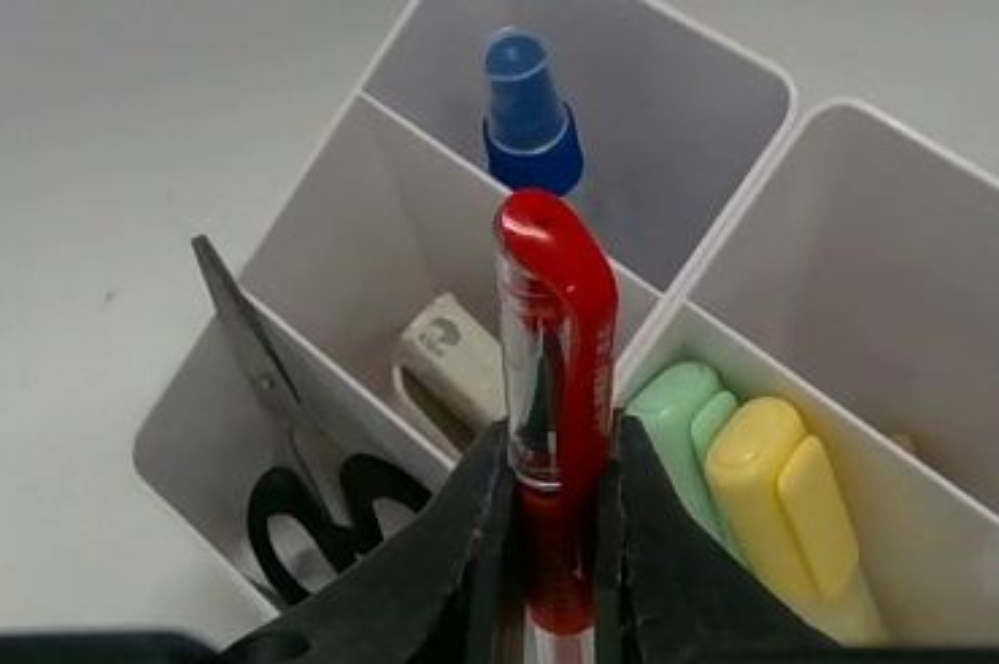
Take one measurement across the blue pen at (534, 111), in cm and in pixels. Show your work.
True size ~ 1.9 cm
Edges: (485, 119), (568, 107)
Size in pixels = sqrt((568 - 485)**2 + (119 - 107)**2) = 84 px
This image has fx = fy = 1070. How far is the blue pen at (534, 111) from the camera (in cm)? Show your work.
Depth = focal length * true size / size in pixels = 1070 * 1.9 / 84 = 24.2 cm
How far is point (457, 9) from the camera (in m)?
0.259
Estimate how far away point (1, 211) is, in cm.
38.2
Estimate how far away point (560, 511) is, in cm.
11.4
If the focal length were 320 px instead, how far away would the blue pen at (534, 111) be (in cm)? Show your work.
Depth = focal length * true size / size in pixels = 320 * 1.9 / 84 = 7.2 cm
